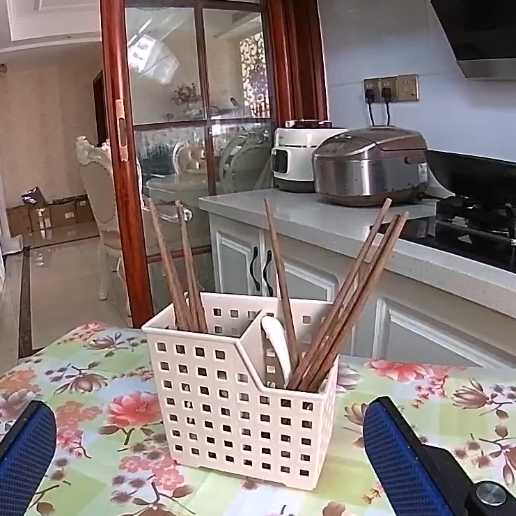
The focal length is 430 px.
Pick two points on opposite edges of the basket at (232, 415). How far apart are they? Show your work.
Actual span ≈ 16.1 cm
Edge pixels: (229, 472), (245, 296)
Span in the image = √((245 - 229)² + (472 - 296)²) = 177 px
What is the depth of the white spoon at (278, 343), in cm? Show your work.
Actual span ≈ 5.3 cm
Edge pixels: (267, 316), (290, 372)
Span in the image = √((290 - 267)² + (372 - 316)²) = 61 px
Distance = focal length · actual span / span in the image = 430 · 5.3 / 61 = 37.4 cm
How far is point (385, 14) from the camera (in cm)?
116.3
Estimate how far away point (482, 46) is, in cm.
77.8
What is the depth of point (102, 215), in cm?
264.6
